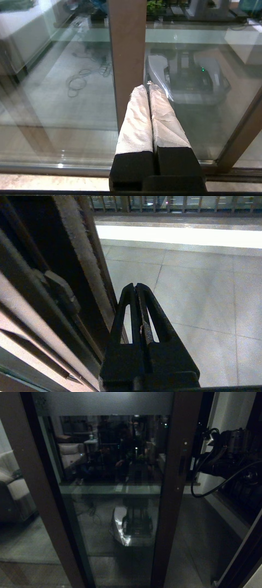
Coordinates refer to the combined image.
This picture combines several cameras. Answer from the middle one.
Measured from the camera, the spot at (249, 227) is 1.4 metres away.
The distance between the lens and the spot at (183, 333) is 1.2 metres.
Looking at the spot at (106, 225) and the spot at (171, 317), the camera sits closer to the spot at (171, 317).
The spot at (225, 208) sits 1.5 metres from the camera.
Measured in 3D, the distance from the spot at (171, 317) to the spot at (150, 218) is 0.9 metres.
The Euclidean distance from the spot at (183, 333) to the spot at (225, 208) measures 1.1 metres.
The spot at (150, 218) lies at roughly 1.6 metres from the camera.
